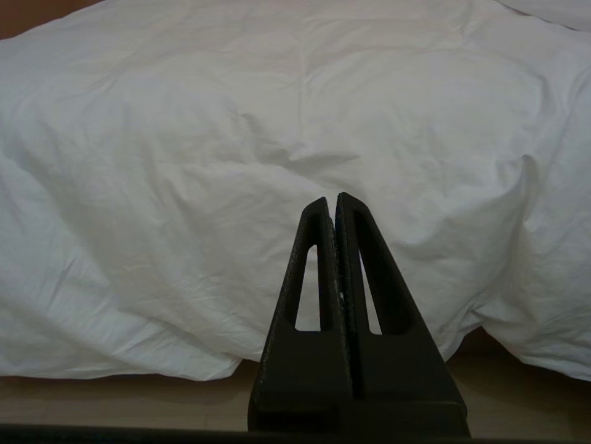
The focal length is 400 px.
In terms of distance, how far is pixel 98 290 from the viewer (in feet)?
1.929

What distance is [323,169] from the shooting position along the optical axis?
0.517 metres

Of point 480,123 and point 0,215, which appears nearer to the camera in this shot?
point 480,123

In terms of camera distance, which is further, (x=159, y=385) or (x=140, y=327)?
(x=159, y=385)

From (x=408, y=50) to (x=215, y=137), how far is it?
0.340 meters

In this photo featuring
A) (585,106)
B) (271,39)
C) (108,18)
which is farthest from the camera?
(108,18)

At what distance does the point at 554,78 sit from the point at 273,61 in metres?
0.396

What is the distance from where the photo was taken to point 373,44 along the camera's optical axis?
69.2 centimetres

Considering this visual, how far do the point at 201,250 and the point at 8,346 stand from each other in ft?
1.167

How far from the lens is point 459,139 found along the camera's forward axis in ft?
1.664

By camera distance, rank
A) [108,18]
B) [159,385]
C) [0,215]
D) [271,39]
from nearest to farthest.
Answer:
1. [0,215]
2. [271,39]
3. [159,385]
4. [108,18]

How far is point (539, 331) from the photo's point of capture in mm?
564

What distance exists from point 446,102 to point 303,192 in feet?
0.720

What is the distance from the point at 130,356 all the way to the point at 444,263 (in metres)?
0.472

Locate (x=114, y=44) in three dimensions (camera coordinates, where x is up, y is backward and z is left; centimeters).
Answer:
(33.7, -76.7, 34.4)

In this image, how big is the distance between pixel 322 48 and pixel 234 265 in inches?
15.69

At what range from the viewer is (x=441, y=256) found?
1.692 ft

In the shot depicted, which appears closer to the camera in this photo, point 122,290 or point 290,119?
point 290,119

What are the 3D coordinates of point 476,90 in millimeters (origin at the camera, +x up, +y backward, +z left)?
(174, -531, -240)

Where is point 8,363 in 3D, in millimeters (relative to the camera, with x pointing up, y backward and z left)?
(-227, -641, 461)

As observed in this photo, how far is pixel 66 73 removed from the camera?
0.623 m

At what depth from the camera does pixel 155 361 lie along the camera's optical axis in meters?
0.616

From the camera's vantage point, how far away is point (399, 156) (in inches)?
20.06
